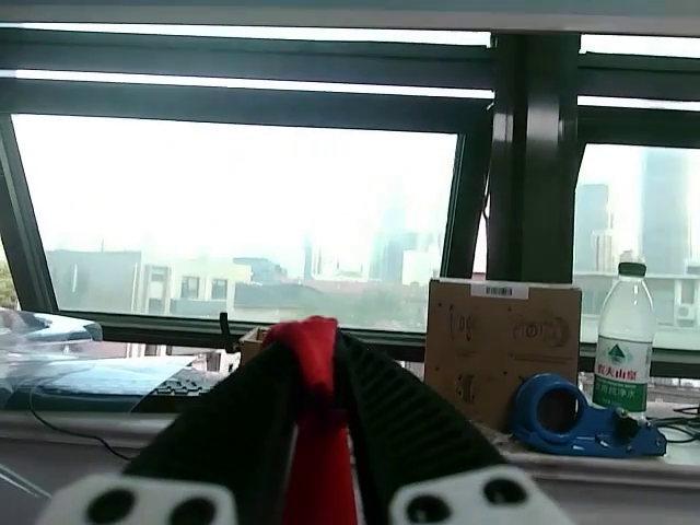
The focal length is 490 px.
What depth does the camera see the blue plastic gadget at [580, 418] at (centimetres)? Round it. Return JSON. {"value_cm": 57}
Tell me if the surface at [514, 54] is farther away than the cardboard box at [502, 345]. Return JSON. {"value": true}
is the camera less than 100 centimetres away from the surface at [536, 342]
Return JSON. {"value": true}
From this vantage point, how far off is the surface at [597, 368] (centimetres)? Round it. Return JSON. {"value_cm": 64}
